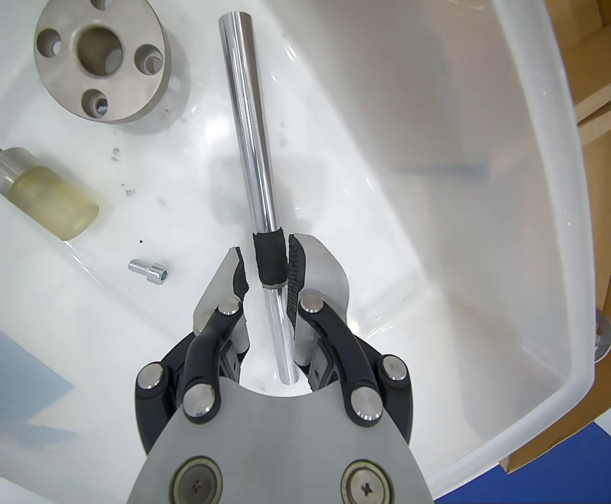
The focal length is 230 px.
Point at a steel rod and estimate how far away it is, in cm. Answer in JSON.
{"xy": [248, 119], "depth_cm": 11.4}
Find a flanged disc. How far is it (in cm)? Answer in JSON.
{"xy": [103, 62], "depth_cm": 10.1}
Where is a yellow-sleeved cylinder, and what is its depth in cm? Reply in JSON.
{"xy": [47, 195], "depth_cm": 11.2}
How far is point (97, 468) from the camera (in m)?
0.205
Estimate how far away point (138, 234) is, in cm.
13.8
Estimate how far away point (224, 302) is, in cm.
8.9
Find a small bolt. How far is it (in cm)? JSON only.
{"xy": [148, 271], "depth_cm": 14.2}
